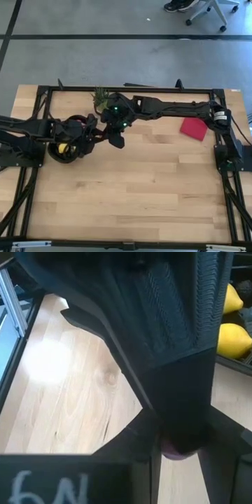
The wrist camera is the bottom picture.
depth reading for point (x=122, y=284) (m) = 0.06
point (x=166, y=420) distance to camera (m) = 0.08
camera range to point (x=249, y=278) (m) = 0.29
